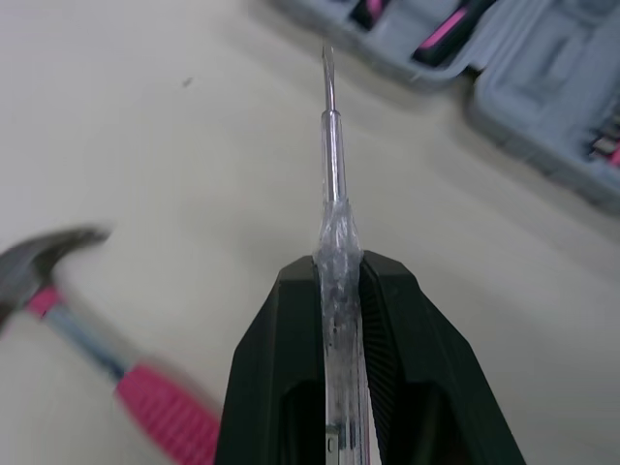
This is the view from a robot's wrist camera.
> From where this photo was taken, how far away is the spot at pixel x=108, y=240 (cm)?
17 centimeters.
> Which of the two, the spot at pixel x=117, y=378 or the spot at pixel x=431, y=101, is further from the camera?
The spot at pixel x=431, y=101.
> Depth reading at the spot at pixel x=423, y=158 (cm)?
18 centimeters.
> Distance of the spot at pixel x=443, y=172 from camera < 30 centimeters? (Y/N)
Y.
